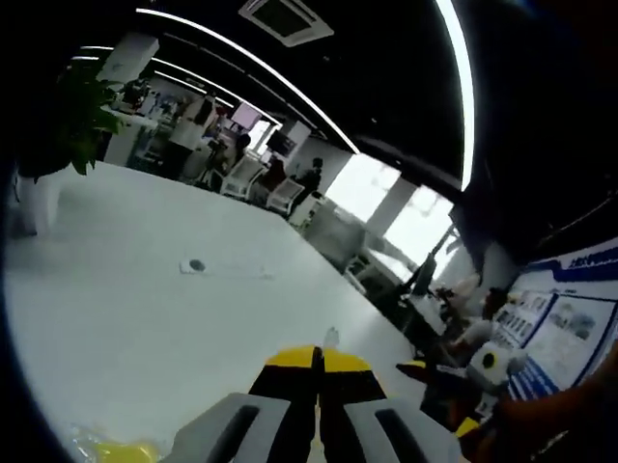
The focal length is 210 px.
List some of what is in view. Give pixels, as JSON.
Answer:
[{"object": "yellow block", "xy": [116, 450]}]

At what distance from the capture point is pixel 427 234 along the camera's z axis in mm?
4179

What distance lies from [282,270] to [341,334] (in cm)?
27.8

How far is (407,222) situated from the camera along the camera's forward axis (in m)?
4.453

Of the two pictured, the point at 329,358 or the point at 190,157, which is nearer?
the point at 329,358

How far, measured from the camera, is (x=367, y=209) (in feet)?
16.390

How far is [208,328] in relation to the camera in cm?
30.1

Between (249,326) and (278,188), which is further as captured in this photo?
(278,188)

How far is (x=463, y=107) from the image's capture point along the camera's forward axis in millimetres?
1136

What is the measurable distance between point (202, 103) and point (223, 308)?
2464 mm

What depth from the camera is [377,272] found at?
226.5 cm

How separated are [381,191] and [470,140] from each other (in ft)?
11.041

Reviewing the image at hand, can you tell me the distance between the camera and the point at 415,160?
12.698 feet

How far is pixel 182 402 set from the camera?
16.2 cm

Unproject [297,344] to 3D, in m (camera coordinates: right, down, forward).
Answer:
(-0.046, 0.199, 0.409)

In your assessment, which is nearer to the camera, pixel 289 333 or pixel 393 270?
pixel 289 333

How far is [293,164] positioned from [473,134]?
557.6 cm

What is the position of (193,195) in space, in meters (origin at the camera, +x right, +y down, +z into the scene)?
(-0.527, -0.240, 0.717)
